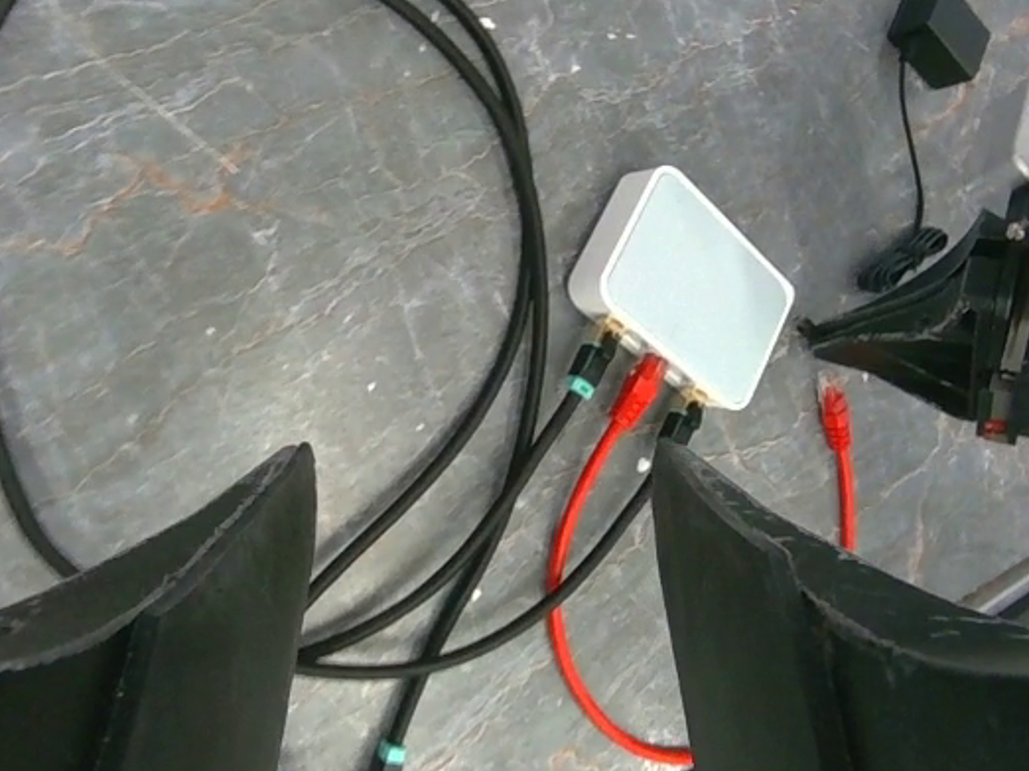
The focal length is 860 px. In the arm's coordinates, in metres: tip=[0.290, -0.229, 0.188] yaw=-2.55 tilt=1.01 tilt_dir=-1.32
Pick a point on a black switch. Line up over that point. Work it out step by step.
Black switch: pixel (939, 34)
Where the gripper would land: (256, 430)
Error right in the image ≈ 0.353 m
Error up in the image ≈ 0.208 m
Image right, in the arm's axes = (cos(yaw), sin(yaw)) = (cos(-2.55), sin(-2.55)) = (-0.830, -0.558)
Image up, in the arm's axes = (-sin(yaw), cos(yaw)) = (0.558, -0.830)
Move = error right × image right + error up × image up = 0.353 × (-0.830, -0.558) + 0.208 × (0.558, -0.830) = (-0.177, -0.370) m
Target = tip + move = (0.290, -0.229) + (-0.177, -0.370) = (0.113, -0.599) m
Distance to move = √((-0.177)² + (-0.370)²) = 0.410 m
Already lined up (within 0.02 m)? 0.410 ≥ 0.02, so no
